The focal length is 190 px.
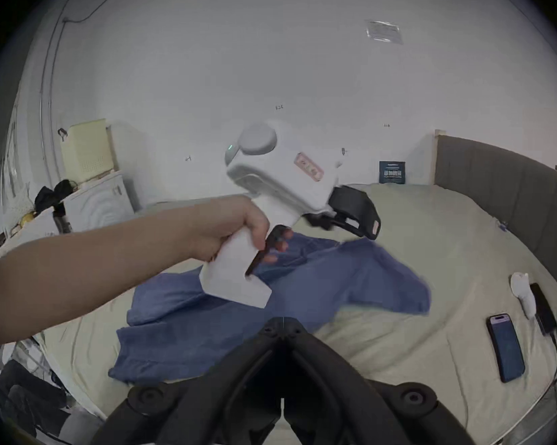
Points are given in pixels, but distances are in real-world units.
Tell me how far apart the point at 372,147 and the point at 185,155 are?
3.846 feet

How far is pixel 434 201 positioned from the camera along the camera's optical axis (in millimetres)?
649

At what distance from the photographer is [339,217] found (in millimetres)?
244

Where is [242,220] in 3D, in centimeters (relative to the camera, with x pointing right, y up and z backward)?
(-4.0, 0.2, -21.0)

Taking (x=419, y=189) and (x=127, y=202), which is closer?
(x=419, y=189)

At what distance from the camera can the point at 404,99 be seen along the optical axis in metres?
0.81

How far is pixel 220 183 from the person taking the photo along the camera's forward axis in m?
1.20

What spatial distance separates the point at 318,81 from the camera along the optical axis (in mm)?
859

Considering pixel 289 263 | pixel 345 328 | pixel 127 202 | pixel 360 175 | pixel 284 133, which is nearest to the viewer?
pixel 284 133

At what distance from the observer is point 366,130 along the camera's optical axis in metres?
0.94

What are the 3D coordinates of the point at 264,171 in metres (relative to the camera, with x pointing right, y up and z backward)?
(-0.014, 0.051, -0.188)

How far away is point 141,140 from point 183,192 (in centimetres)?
54.7

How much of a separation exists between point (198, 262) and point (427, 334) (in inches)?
22.05

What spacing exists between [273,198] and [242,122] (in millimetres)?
991

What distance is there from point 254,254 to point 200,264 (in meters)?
0.34

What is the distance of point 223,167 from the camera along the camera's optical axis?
115.2 cm

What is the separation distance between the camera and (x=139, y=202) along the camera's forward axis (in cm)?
135.6

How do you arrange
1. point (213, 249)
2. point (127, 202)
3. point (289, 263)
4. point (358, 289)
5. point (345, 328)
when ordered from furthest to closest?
point (127, 202), point (289, 263), point (358, 289), point (345, 328), point (213, 249)

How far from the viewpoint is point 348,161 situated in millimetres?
1035

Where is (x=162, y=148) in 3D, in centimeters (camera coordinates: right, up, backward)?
(-81.5, 53.2, -113.4)

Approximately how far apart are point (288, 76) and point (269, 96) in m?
0.16

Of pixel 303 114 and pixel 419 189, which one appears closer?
pixel 419 189

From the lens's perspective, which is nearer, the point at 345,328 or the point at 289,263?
the point at 345,328
